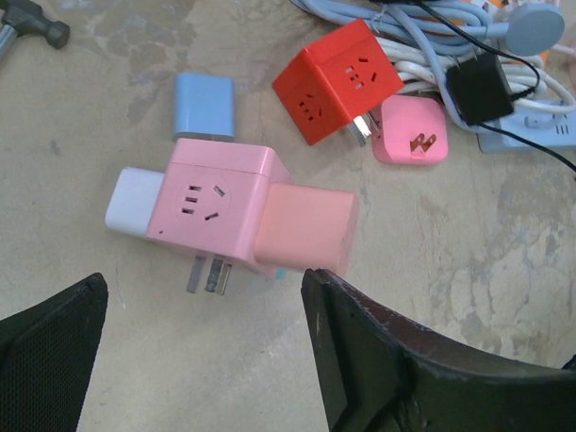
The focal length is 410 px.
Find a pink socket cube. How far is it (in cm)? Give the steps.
Position in the image: (220, 177)
Edges: (210, 254), (242, 144)
Size in pixels = √((242 - 210)² + (254 - 144)²) = 115 px
Actual size ≈ 5.7 cm
Distance from the camera = focal length · actual size / size in pixels = 410 · 5.7 / 115 = 20.3 cm
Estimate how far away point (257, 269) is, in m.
0.20
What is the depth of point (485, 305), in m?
0.35
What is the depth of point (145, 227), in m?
0.23
